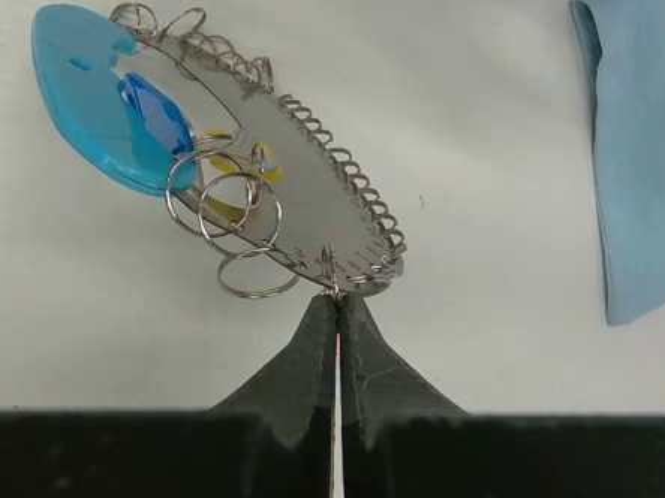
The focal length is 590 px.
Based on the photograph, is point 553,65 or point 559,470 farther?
point 553,65

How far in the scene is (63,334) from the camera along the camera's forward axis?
0.274 meters

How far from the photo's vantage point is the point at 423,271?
0.374 m

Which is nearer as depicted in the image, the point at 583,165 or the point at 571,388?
the point at 583,165

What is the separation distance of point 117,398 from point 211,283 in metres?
0.073

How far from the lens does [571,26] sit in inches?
15.54

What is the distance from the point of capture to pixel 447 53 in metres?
0.347

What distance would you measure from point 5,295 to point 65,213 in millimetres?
44

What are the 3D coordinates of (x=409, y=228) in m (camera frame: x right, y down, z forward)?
(0.048, -0.013, 0.361)

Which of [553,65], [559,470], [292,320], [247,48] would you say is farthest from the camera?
[553,65]

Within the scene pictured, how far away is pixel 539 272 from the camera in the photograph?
43.1 centimetres

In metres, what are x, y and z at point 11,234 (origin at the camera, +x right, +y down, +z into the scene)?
(-0.139, -0.007, 0.254)

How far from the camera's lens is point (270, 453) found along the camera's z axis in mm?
39

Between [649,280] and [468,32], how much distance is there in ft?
0.876

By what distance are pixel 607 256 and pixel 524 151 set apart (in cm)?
12.9

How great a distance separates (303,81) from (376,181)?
0.240 ft

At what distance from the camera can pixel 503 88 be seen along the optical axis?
376mm

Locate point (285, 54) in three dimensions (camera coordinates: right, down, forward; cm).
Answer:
(-2.4, -10.0, 29.8)

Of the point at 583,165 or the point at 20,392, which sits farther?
the point at 583,165

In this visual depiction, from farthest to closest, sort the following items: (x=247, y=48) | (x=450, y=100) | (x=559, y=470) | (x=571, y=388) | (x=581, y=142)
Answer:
(x=571, y=388) > (x=581, y=142) > (x=450, y=100) > (x=247, y=48) > (x=559, y=470)

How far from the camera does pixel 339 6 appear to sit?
307mm

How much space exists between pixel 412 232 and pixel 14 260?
0.217 metres

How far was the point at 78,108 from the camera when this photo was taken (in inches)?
6.50
